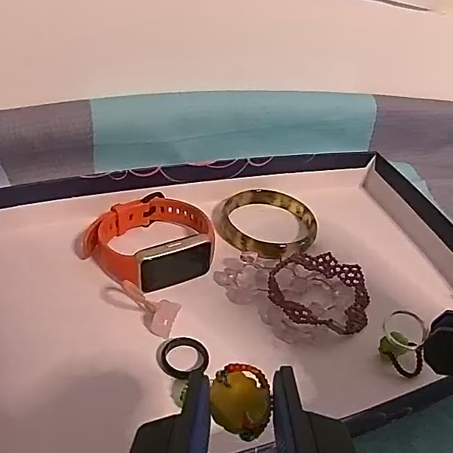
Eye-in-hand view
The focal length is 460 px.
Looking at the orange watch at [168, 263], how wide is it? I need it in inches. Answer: That'd be about 2.8 in.
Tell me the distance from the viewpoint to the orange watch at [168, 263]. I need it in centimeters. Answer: The orange watch at [168, 263] sits about 23.7 cm away.
